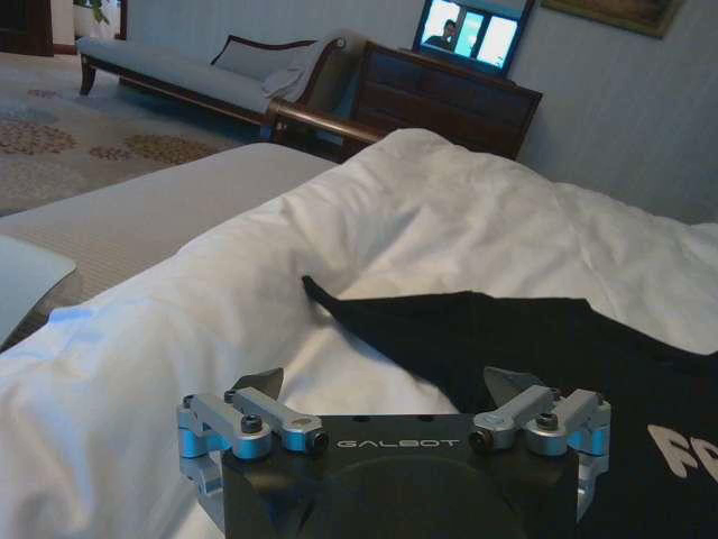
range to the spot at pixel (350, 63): 293.7 centimetres
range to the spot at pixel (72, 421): 20.1 centimetres
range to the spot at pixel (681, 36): 282.3 centimetres
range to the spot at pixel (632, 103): 302.0 centimetres
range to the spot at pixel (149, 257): 72.5 centimetres
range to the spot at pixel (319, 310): 40.5 centimetres
